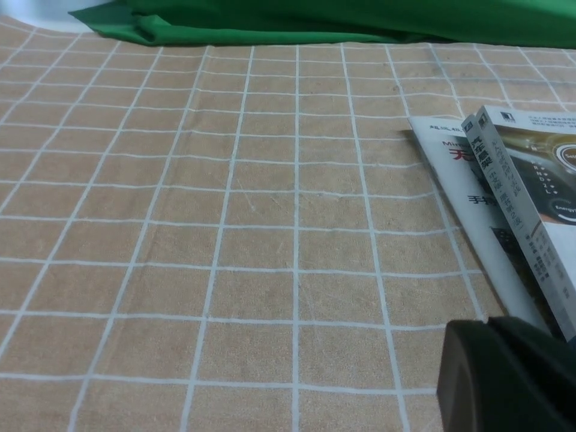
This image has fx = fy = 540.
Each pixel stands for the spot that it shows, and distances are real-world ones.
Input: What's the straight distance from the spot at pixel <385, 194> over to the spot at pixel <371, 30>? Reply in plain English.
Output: Just about 13.0 inches.
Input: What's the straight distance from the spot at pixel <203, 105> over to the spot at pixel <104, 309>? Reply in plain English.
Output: Just about 10.7 inches.
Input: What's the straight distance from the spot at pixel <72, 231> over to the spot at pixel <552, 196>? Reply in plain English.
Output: Just about 12.7 inches.
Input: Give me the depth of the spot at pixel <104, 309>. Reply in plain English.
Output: Around 12.5 inches.
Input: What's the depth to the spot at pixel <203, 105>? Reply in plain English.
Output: Roughly 21.0 inches.
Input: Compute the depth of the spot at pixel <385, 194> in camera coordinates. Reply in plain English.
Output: Looks like 16.3 inches.
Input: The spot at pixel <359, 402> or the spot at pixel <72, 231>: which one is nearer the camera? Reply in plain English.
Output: The nearer one is the spot at pixel <359, 402>.
